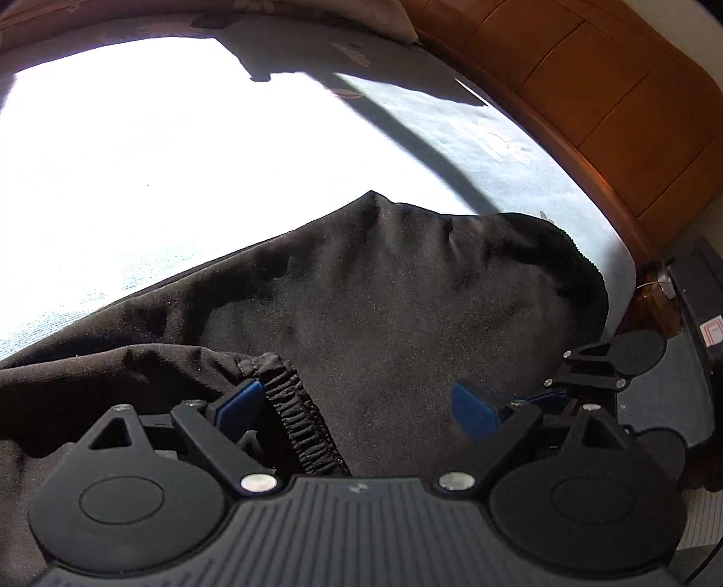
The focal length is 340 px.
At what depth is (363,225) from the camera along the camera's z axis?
274mm

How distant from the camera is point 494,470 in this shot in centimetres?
6.1

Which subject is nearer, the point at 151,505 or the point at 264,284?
the point at 151,505

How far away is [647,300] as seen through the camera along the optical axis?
0.564 meters

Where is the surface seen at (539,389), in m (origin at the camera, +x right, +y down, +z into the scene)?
(0.158, 0.075, 0.256)

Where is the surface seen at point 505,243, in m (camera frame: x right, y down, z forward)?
(0.162, -0.064, 0.341)

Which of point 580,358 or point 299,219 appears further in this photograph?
point 299,219

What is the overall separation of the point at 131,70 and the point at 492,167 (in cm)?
57.0

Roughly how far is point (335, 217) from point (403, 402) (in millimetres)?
150

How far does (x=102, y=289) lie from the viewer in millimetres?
162

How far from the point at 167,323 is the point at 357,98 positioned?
0.433m

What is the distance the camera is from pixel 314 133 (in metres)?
0.337

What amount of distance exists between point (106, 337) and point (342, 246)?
0.176 m

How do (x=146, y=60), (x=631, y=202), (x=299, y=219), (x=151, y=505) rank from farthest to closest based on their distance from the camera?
1. (x=631, y=202)
2. (x=146, y=60)
3. (x=299, y=219)
4. (x=151, y=505)

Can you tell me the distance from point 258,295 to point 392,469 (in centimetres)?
13.2

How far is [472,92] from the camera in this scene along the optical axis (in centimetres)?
79.4

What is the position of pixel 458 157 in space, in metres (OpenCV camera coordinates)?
(0.151, -0.217, 0.458)

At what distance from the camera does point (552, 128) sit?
30.08 inches

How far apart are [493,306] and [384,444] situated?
168mm

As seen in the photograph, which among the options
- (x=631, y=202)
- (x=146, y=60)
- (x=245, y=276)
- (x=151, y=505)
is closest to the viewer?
(x=151, y=505)

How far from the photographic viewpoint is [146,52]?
32.6cm

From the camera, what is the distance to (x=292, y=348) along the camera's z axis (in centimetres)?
19.4
